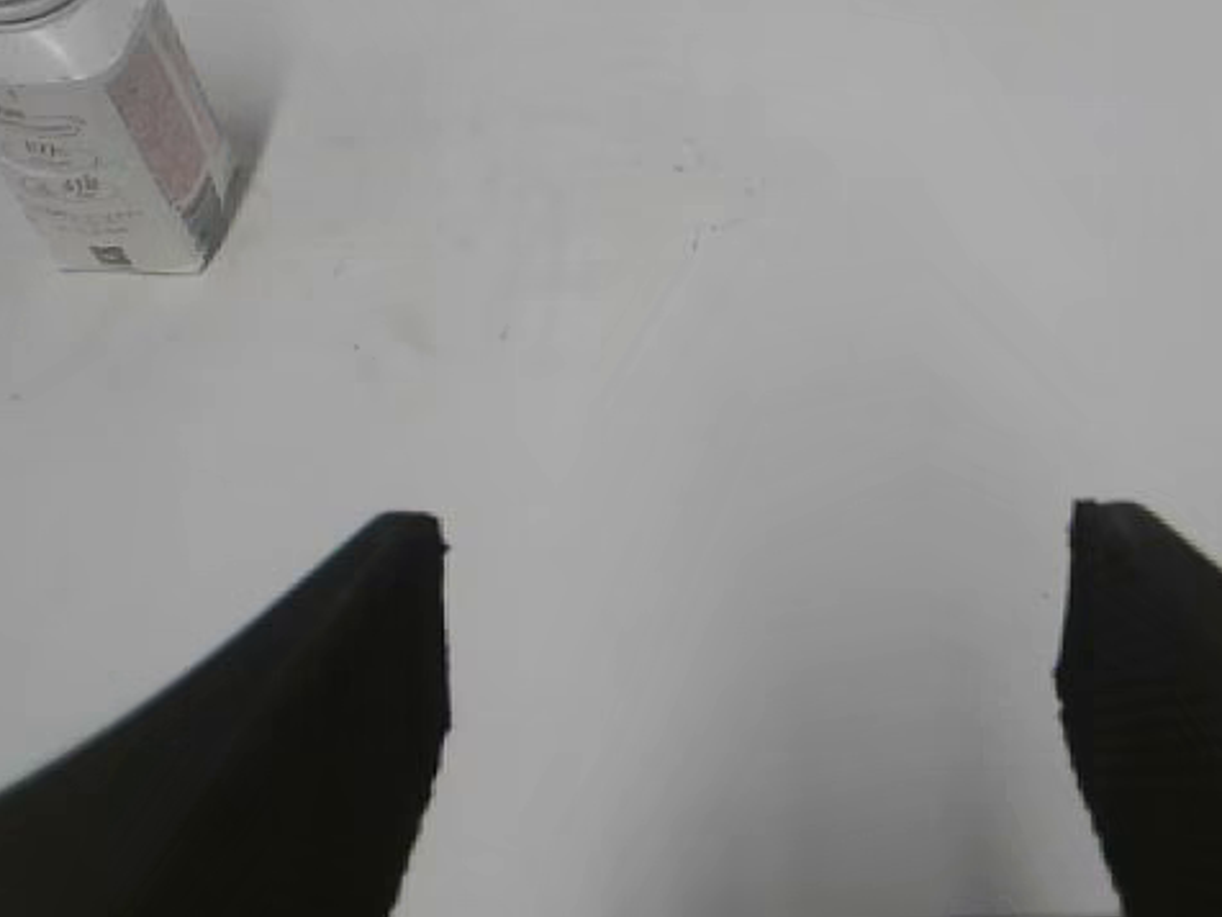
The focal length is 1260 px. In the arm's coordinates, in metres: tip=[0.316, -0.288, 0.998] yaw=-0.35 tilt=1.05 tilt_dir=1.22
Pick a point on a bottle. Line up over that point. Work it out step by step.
Bottle: pixel (106, 127)
Spot straight below the gripper: below the picture
Offset right in the picture ≈ -0.196 m
Offset up in the picture ≈ 0.236 m
Picture right, in the arm's axes = (cos(yaw), sin(yaw)) = (cos(-0.35), sin(-0.35)) = (0.939, -0.343)
Picture up, in the arm's axes = (-sin(yaw), cos(yaw)) = (0.343, 0.939)
Move = offset right * picture right + offset up * picture up = -0.196 * (0.939, -0.343) + 0.236 * (0.343, 0.939) = (-0.103, 0.289) m
Target = tip + move = (0.316, -0.288) + (-0.103, 0.289) = (0.213, 0.001) m
Length of the move = sqrt((-0.103)^2 + 0.289^2) = 0.307 m
Already lined up (within 0.02 m)? 0.307 >= 0.02, so no
